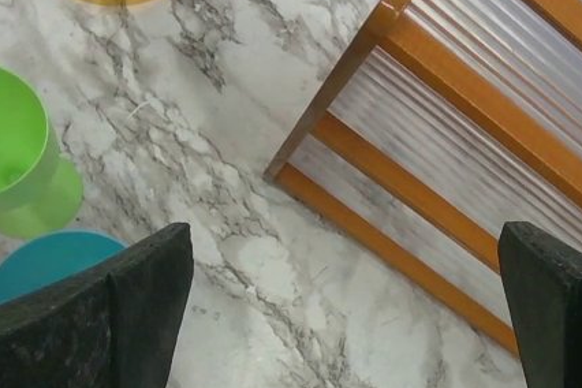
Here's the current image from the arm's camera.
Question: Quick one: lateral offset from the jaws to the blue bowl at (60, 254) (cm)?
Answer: left: 16.4 cm

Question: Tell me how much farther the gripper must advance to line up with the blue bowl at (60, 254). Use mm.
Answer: 71 mm

